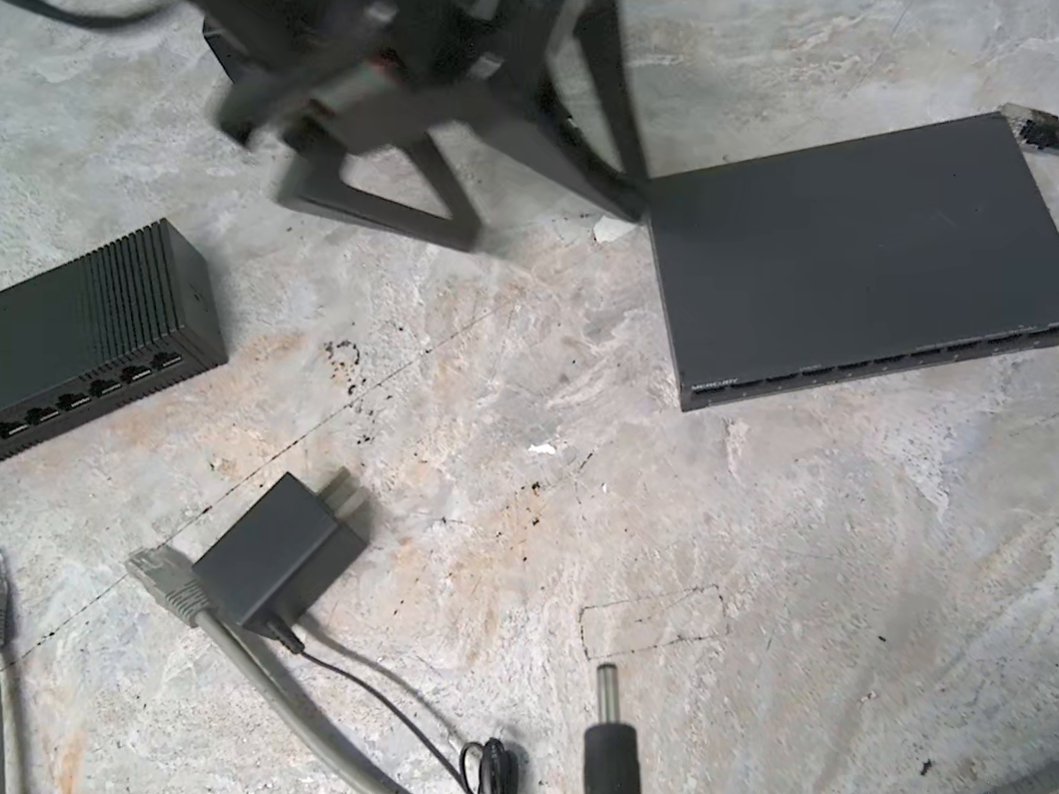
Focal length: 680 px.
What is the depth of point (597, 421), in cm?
28.9
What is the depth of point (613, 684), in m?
0.242
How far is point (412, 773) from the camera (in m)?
0.245
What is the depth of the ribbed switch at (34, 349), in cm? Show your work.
Real size ≈ 7.0 cm
Opposite edges: (9, 288), (69, 431)
Size in the image = √((69 - 9)² + (431 - 288)²) = 155 px
Depth = focal length × real size / size in the image = 680 × 7.0 / 155 = 30.7 cm
